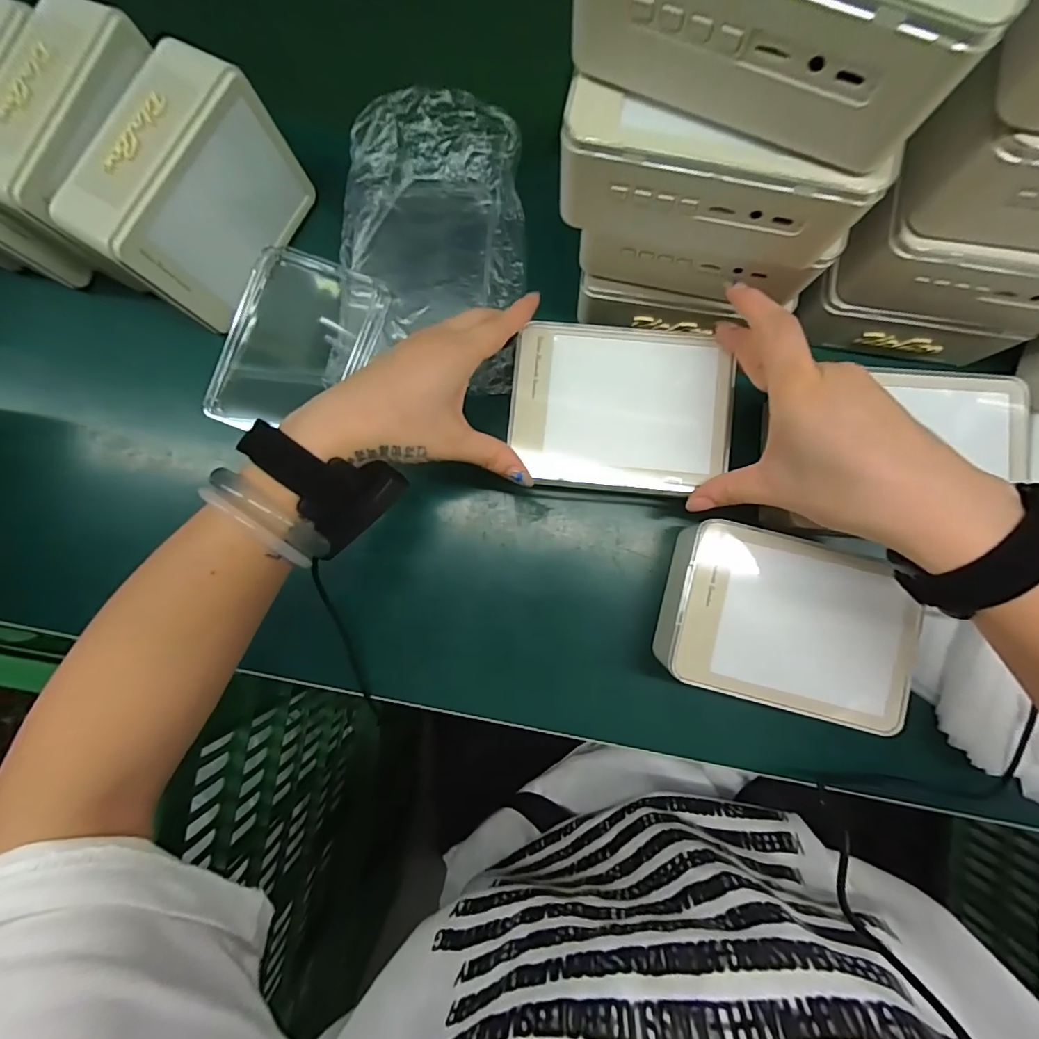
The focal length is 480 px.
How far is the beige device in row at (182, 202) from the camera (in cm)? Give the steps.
Edges: (245, 76), (115, 265)
Real size ≈ 16.0 cm
Apparent size = √((245 - 115)² + (265 - 76)²) = 229 px
Depth = focal length × real size / apparent size = 480 × 16.0 / 229 = 33.5 cm
